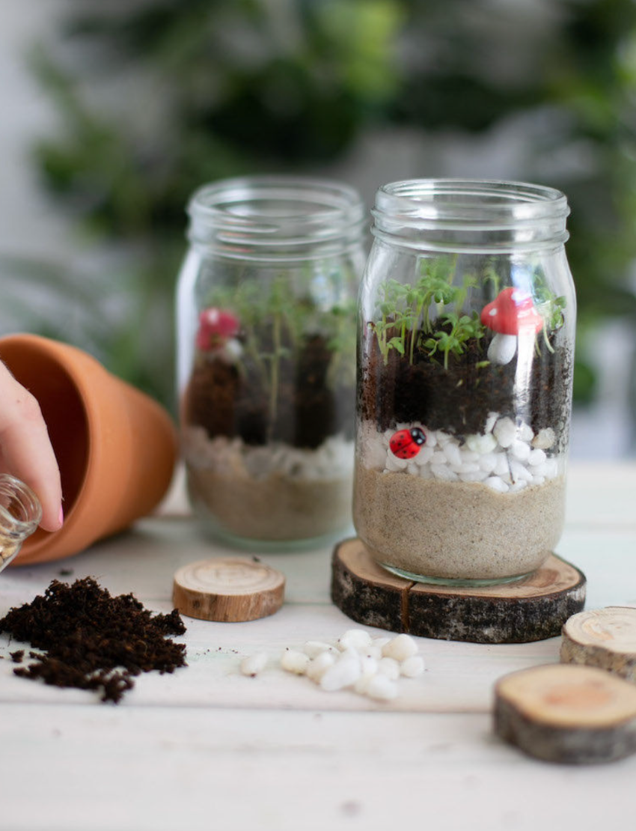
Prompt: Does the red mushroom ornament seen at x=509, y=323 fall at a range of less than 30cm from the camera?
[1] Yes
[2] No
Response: 2

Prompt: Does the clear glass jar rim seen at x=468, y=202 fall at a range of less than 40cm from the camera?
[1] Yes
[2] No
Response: 2

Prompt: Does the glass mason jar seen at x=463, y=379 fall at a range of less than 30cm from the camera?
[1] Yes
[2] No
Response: 2

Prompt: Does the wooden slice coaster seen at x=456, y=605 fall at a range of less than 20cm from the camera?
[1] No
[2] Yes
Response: 1

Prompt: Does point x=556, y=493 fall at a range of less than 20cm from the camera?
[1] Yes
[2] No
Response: 2

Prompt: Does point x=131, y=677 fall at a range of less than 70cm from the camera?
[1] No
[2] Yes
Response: 2

